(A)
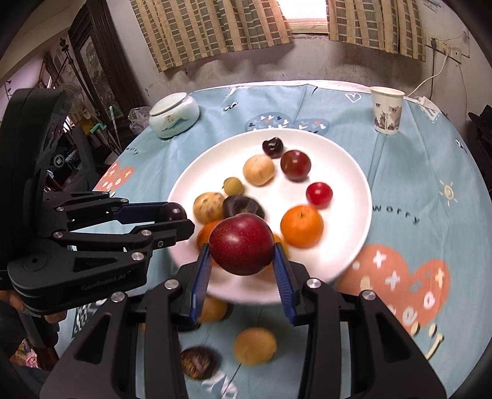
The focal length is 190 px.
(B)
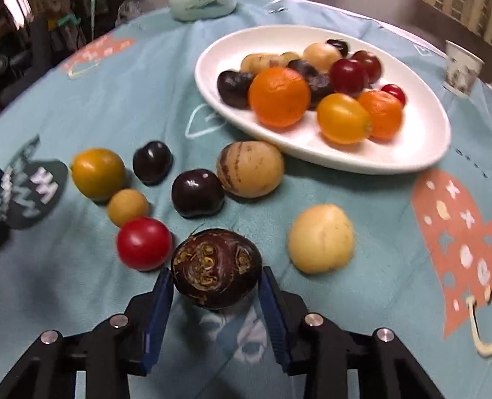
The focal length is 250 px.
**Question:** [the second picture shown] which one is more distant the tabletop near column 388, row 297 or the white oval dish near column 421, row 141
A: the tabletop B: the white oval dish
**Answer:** B

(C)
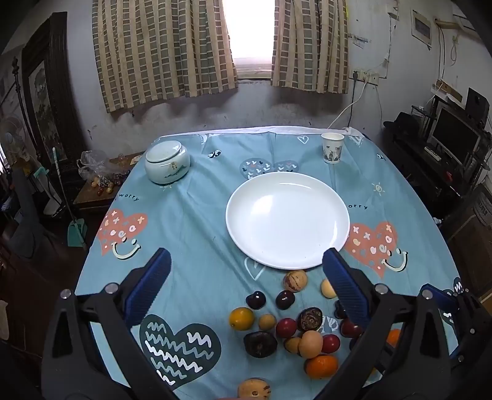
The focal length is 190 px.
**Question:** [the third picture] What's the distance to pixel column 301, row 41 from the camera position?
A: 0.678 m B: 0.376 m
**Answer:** A

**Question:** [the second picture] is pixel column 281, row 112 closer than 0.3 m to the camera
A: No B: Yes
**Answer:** B

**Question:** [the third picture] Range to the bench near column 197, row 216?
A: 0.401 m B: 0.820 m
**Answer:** A

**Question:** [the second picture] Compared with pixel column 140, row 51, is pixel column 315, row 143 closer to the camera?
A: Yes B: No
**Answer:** A

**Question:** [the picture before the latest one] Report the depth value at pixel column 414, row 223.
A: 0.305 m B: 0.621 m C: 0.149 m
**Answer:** C

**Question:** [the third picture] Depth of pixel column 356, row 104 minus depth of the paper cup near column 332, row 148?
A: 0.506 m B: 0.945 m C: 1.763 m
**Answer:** A

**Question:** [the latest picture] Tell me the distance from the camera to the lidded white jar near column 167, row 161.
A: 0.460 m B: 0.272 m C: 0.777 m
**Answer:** A

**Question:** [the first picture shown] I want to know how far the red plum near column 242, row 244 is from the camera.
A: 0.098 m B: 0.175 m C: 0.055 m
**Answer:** A

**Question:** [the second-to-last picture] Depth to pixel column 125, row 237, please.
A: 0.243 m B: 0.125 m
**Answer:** B

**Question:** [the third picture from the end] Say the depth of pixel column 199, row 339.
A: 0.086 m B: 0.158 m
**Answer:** B

